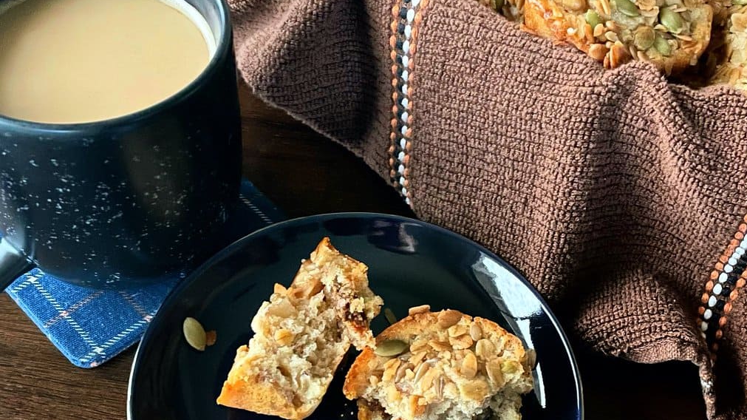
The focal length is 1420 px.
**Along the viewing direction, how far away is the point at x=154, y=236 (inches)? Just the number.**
19.4

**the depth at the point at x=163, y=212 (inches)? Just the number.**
19.1

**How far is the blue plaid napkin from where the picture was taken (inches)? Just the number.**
20.7

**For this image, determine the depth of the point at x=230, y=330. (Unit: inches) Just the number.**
20.2

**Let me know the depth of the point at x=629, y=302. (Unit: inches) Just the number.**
20.7

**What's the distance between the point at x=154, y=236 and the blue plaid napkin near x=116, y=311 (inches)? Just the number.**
1.9

